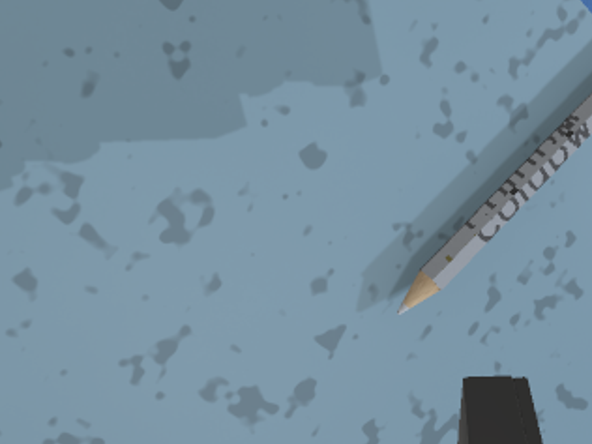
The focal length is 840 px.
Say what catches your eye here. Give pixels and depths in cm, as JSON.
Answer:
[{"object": "pencil", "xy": [536, 169], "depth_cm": 18.0}]

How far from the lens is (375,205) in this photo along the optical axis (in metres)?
0.176

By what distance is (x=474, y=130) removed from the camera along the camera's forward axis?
7.06 inches

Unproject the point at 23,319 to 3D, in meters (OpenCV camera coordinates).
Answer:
(-0.049, 0.017, 0.157)

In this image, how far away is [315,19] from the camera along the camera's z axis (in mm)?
159

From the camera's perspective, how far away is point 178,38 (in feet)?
0.497

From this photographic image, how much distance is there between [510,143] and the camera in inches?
7.23

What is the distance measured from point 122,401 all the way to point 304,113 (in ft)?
0.216

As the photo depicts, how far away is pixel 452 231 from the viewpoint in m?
0.185

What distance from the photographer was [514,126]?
18.3 cm

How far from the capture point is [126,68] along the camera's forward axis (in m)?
0.150

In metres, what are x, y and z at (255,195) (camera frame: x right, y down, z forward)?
(-0.008, -0.005, 0.166)
